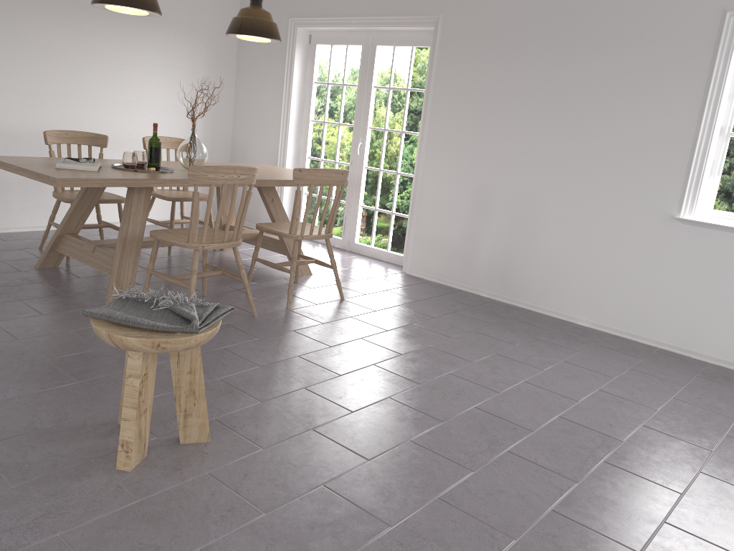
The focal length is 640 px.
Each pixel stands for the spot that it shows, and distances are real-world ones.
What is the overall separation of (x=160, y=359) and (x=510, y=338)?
6.92ft

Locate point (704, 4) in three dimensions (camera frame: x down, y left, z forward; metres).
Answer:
(-1.62, -2.02, 3.80)

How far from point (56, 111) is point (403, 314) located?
345 cm

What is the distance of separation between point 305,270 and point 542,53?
234cm

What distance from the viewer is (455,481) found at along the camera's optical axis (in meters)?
2.30

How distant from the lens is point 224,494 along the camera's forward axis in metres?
2.06

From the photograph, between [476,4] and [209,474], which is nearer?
[209,474]

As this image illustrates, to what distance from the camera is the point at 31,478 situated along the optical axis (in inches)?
79.7

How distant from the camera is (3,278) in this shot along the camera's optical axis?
4.03m

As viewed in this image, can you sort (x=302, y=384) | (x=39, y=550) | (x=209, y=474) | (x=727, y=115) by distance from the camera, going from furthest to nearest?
(x=727, y=115) > (x=302, y=384) > (x=209, y=474) > (x=39, y=550)

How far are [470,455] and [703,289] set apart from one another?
2.33 meters

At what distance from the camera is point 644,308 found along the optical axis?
13.8ft

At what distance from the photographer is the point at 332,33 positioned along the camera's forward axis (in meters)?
5.97

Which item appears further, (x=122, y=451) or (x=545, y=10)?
(x=545, y=10)

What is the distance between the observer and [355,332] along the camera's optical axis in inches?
149

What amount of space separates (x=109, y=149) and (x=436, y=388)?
13.5 feet

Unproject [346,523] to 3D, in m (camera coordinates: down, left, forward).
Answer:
(0.77, 0.06, 1.98)

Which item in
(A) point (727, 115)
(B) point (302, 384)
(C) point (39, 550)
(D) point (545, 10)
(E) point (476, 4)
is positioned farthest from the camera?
(E) point (476, 4)

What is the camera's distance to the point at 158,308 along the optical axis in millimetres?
2291

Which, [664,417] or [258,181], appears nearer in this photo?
[664,417]

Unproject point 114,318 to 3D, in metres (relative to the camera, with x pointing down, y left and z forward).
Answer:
(0.14, 0.85, 2.13)

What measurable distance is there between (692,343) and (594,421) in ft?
5.01

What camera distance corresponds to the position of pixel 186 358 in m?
2.25
